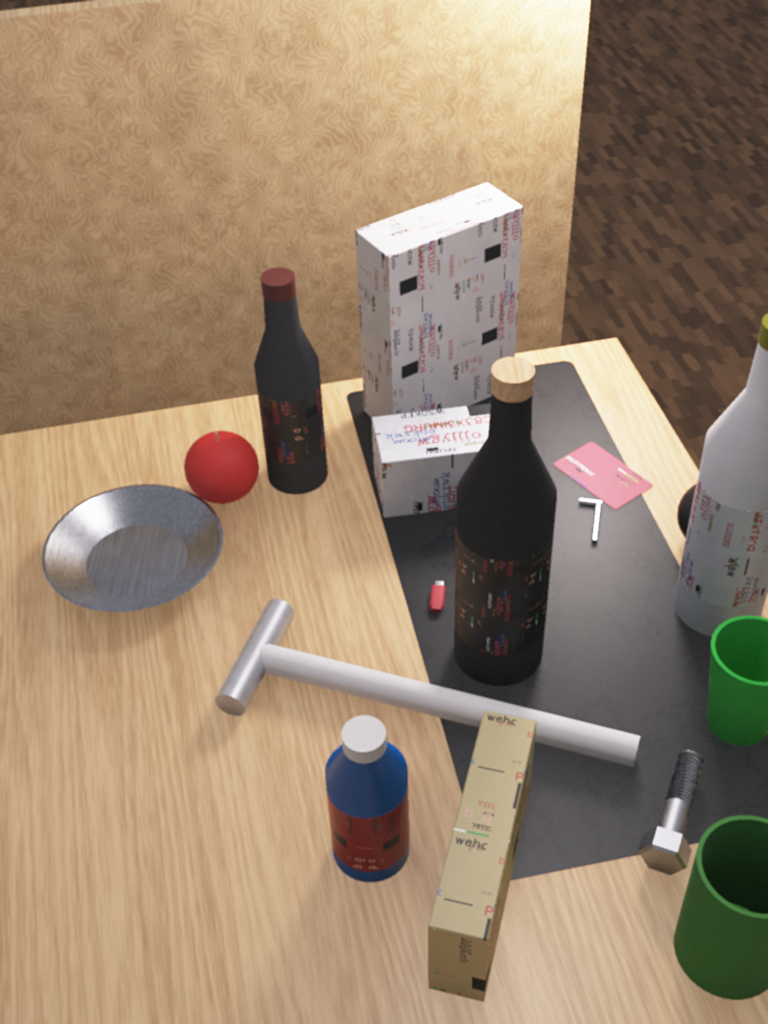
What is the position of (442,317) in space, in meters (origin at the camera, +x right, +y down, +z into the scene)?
(0.057, -0.190, 1.205)

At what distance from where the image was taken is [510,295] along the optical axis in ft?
4.073

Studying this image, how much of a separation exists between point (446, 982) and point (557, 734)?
0.720 feet

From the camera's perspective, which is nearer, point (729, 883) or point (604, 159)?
point (729, 883)

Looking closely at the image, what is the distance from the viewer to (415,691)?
100.2cm

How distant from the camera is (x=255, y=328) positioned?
1.512 meters

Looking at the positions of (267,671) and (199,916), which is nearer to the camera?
(199,916)

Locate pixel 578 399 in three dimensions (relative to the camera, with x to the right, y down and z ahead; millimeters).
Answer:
(206, -119, 1309)

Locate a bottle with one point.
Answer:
(368, 802)

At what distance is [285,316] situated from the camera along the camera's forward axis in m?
1.089

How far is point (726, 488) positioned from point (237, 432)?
53.5 cm

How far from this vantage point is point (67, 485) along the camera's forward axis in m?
1.234

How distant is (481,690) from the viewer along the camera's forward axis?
1.032 metres

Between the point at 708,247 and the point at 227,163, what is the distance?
1.872 meters

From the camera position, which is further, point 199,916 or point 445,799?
point 445,799

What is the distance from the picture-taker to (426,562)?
3.746ft

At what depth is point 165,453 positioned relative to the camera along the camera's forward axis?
4.151 feet

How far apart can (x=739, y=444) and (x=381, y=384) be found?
416mm

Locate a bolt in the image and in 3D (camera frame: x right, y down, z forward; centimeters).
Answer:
(670, 829), at (20.9, 23.2, 90.3)
